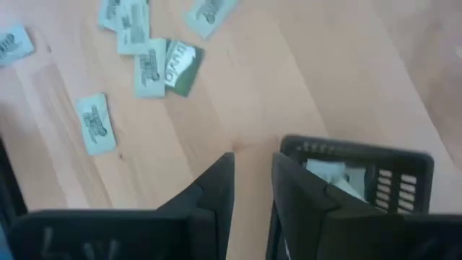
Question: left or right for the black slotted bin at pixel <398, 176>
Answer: right

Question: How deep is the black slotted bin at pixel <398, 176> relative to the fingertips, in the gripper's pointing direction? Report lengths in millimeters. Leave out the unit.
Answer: 76

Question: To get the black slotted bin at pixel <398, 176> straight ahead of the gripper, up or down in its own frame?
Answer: down

